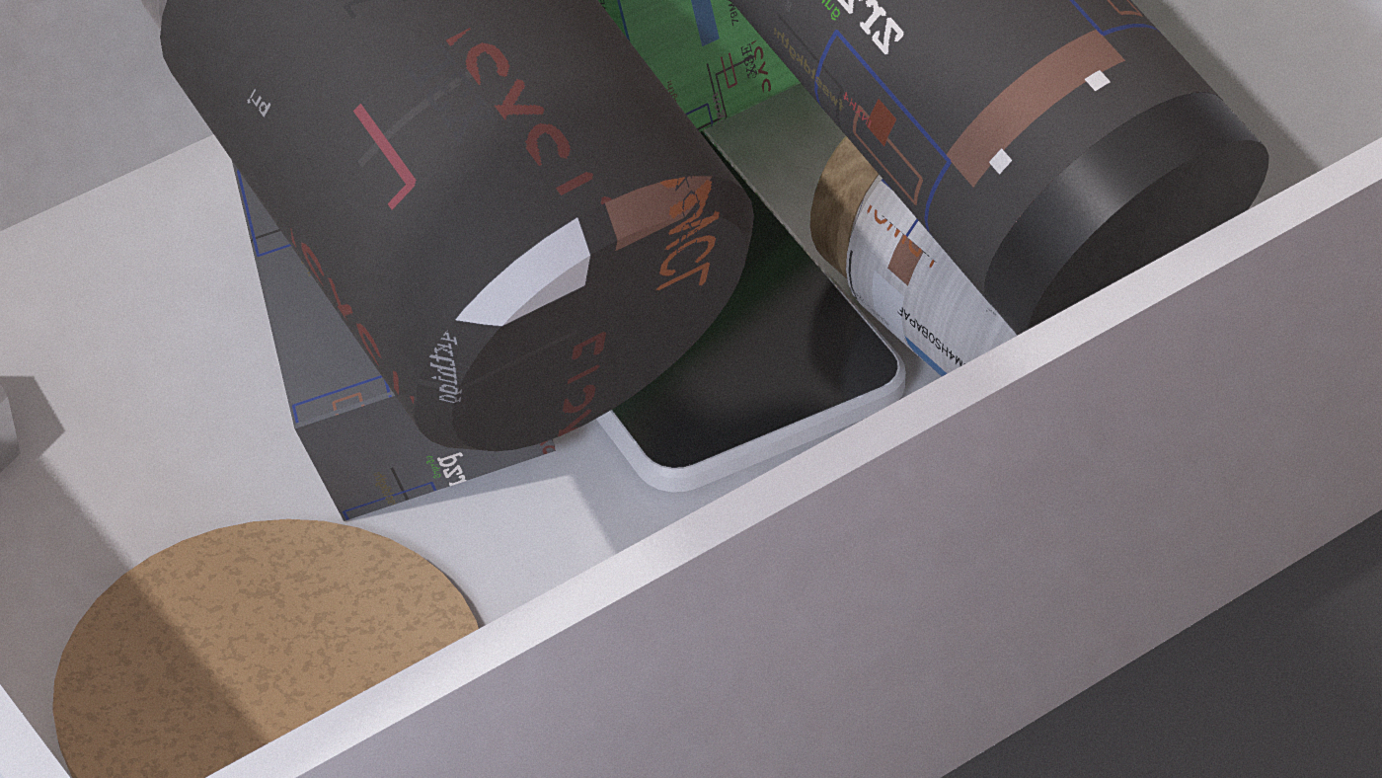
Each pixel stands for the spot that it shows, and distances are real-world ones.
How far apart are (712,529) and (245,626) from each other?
174mm

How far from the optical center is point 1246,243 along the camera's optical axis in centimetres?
70.0

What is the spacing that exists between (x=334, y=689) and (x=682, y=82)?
18.4 centimetres

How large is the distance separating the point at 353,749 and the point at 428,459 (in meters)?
0.192

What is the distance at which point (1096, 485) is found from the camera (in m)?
0.717

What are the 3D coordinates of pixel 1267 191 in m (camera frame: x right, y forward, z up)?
(0.154, 0.879, 0.053)

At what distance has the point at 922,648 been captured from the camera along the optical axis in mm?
713

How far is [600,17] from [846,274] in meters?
0.134

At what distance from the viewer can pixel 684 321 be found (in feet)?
2.437

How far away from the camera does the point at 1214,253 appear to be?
698 millimetres

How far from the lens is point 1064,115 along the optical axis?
28.07 inches

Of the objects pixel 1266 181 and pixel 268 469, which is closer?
pixel 268 469

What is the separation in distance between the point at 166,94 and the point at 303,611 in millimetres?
178

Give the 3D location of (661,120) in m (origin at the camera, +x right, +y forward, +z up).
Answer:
(-0.006, 0.711, 0.058)

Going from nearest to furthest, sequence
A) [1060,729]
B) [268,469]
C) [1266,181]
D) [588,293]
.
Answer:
[588,293] → [1060,729] → [268,469] → [1266,181]

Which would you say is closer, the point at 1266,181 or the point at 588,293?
the point at 588,293

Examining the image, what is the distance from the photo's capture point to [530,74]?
703 mm

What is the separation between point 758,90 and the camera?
0.857 m

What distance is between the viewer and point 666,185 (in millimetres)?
696

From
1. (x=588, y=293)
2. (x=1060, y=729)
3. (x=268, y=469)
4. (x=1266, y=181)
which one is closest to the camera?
(x=588, y=293)

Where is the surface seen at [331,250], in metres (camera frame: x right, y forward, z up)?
(-0.078, 0.715, 0.030)
